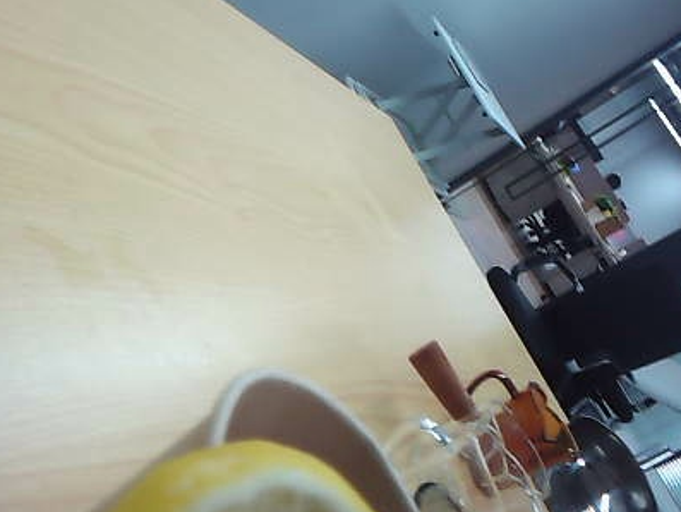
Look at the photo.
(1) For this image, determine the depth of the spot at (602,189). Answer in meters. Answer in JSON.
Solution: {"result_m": 5.29}
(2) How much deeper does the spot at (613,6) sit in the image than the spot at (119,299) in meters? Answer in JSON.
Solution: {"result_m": 3.69}
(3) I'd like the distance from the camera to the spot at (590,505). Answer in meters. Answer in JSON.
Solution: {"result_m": 0.71}
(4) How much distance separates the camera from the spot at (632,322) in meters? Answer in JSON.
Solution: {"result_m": 3.35}
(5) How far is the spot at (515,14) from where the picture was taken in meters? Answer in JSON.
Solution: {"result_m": 3.55}
